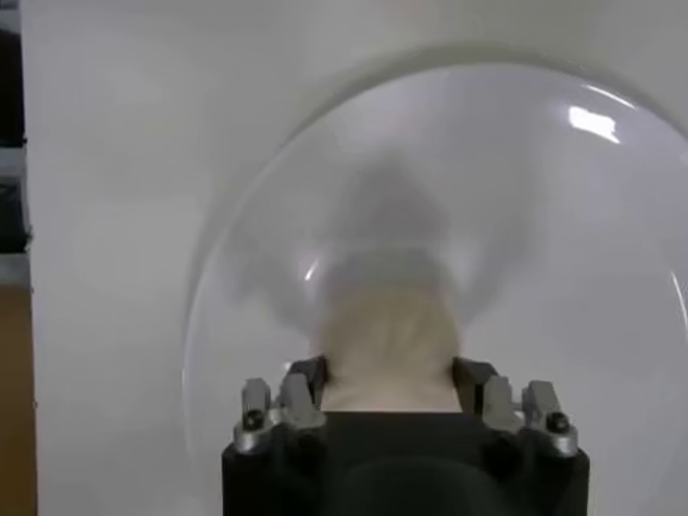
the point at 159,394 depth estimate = 9.9 inches.
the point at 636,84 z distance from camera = 9.9 inches.
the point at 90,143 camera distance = 9.9 inches.
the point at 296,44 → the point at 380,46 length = 1.8 inches.
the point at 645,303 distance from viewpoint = 9.9 inches.
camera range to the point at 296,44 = 9.9 inches.
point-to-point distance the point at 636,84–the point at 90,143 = 12.0 inches.
